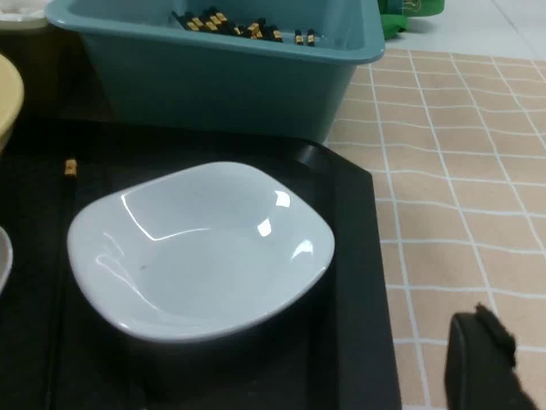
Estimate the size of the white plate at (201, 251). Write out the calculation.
True span: about 12.5 cm
Edge pixels: (83, 293), (318, 214)
Span in the image = sqrt((318 - 83)^2 + (293 - 214)^2) = 248 px
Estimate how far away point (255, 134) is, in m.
0.393
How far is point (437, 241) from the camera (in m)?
0.342
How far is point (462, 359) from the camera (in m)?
0.097
